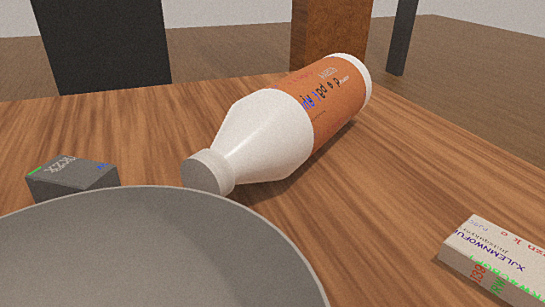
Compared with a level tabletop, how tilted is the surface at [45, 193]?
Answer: 90 deg
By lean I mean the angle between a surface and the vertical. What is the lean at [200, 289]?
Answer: 40 deg
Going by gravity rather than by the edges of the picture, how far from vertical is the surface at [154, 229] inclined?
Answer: 21 deg
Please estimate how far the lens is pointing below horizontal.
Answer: 31 deg
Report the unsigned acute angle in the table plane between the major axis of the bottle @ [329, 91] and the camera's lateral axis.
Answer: 57 deg
